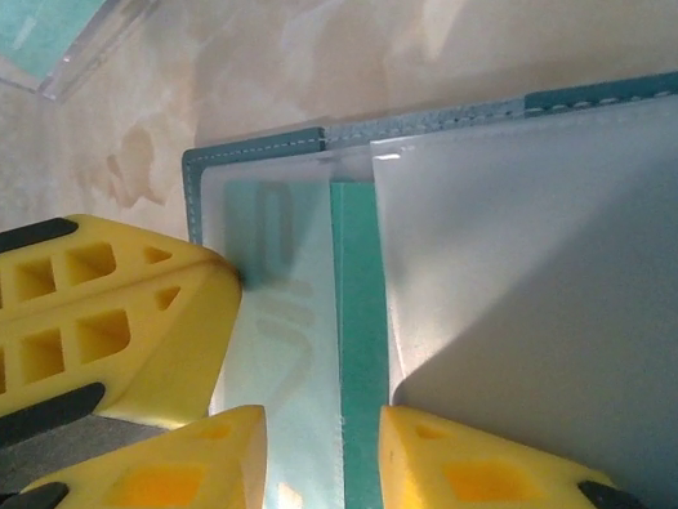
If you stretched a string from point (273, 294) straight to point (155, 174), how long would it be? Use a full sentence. Point (155, 174) lies at a distance from point (273, 294) of about 7.2 centimeters.
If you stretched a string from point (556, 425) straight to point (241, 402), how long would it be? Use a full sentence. Point (241, 402) lies at a distance from point (556, 425) of about 8.2 centimeters.
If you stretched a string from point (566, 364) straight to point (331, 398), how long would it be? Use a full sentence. Point (331, 398) lies at a distance from point (566, 364) of about 5.1 centimeters.
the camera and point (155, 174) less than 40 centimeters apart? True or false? True.
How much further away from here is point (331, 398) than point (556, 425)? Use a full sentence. In this image, point (331, 398) is behind point (556, 425) by roughly 3.3 centimeters.
